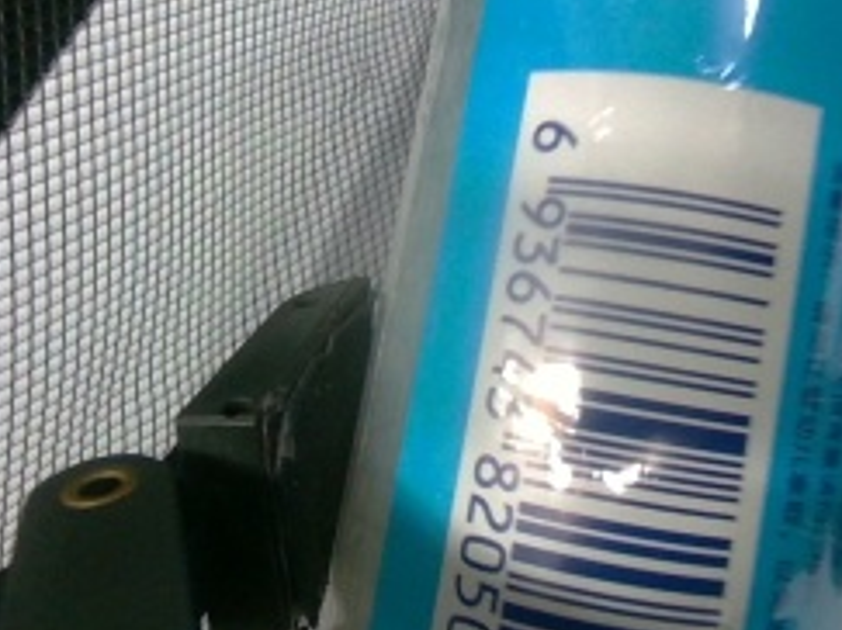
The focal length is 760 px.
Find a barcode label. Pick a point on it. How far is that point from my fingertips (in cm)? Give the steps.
Where the fingertips would meet: pixel (591, 344), depth ~ 11.2 cm
Barcode label: pixel (618, 441), depth ~ 5.4 cm
Forward = object depth - fingertip depth = 5.4 - 11.2 = -5.8 cm
Right of the fingertips ~ -0.3 cm
Down from the fingertips ~ 0.4 cm
Straight-line distance = sqrt(forward**2 + right**2 + down**2) = sqrt((-5.8)**2 + (-0.3)**2 + 0.4**2) = 5.8 cm
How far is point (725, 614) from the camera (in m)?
0.057
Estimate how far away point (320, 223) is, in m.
0.234
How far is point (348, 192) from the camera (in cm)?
23.6
